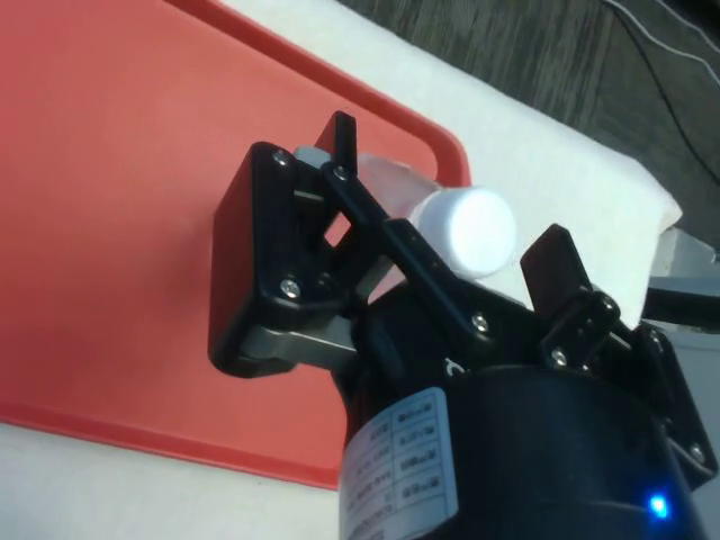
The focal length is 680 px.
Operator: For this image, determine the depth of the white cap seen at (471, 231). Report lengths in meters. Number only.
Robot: 0.229
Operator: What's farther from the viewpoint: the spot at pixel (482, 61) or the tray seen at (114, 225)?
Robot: spot at pixel (482, 61)
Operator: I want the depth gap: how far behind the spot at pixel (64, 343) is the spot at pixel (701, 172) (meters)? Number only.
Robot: 1.458
